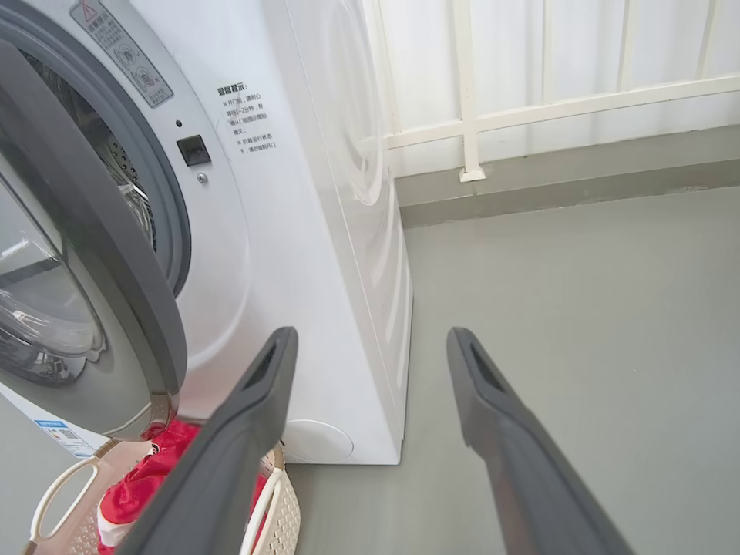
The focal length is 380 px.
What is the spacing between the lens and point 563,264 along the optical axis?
2.985 ft

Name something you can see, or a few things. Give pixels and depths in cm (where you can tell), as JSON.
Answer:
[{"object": "steel drum", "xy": [117, 157], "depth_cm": 36.0}, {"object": "white railing", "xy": [560, 99], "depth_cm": 118.2}, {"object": "washing machine", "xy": [299, 232], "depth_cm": 33.8}, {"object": "grey rubber ring", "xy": [172, 215]}]

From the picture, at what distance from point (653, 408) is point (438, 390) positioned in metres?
0.32

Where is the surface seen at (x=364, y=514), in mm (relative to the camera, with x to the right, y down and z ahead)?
(-7, 335, 505)

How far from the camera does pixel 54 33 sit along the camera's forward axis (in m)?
0.29

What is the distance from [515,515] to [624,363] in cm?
71.2

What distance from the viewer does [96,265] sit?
0.21 m

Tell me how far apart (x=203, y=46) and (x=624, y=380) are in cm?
70.9

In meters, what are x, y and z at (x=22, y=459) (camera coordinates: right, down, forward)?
(-0.734, 0.382, 0.725)

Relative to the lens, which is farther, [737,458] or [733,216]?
[733,216]

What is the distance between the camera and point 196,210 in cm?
36.1

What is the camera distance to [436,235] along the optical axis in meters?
1.17

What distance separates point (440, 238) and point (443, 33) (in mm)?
588

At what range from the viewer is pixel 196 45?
0.27 m

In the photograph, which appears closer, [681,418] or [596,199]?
[681,418]

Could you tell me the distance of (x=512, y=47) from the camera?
113.5 centimetres

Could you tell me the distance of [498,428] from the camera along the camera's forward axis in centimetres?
7.5

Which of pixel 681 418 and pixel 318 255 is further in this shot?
pixel 681 418
